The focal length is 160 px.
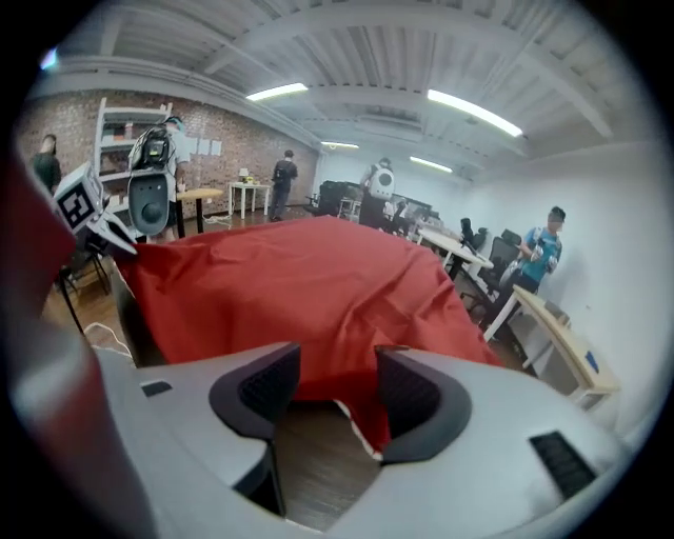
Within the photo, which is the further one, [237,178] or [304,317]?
[237,178]

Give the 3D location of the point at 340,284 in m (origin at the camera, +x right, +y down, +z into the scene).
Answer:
(0.006, 0.047, 0.375)

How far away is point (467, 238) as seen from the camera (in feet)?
9.091

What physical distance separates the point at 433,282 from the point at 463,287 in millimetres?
2895

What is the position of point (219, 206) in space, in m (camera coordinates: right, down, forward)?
(-2.696, -1.326, 3.009)

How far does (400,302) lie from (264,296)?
29.9 centimetres

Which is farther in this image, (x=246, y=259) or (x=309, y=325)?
(x=246, y=259)

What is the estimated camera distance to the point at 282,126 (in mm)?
3488

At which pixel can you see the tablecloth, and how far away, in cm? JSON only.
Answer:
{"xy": [304, 284], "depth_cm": 34.3}

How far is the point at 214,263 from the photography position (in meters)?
0.317

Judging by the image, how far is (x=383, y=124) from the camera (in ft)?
8.934

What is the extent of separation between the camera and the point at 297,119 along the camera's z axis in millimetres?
3503

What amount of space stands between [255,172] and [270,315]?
15.131 ft

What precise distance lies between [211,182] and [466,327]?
4.180m

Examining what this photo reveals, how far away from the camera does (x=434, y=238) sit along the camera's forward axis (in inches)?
62.92

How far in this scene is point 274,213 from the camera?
3.493 metres

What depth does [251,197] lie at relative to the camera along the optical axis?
148.24 inches
